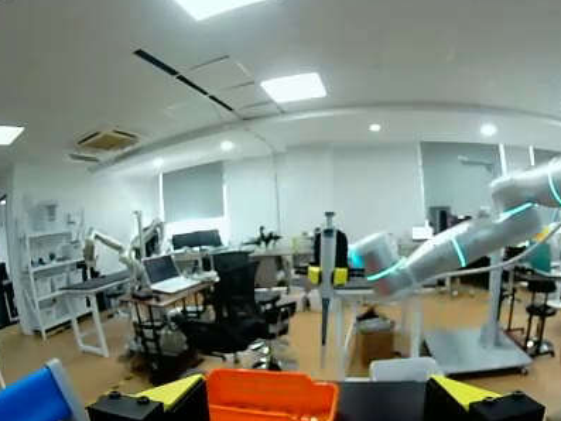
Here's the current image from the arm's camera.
**Depth of the orange bin located at (273, 406) from the viewer?**
~57 cm

**Tell me the distance between the camera and the point at (71, 376).**
~201 cm

**Please report the distance between the lens and the point at (286, 317).**
~209 cm

**Camera-to-point at (363, 76) range?**
~282 cm

**If you stretched a string from the point at (553, 334) straight to the orange bin located at (273, 406), how long would it be?**
~312 cm

**What depth would a depth sensor at the camera report for the point at (175, 206)?**
~623 cm

**What is the direct line distance between the point at (187, 69) and the point at (286, 317)?**
~230 cm

**Determine whether the point at (358, 205) is positioned at a distance of less than 750 cm from the camera. Yes or no?**
Yes

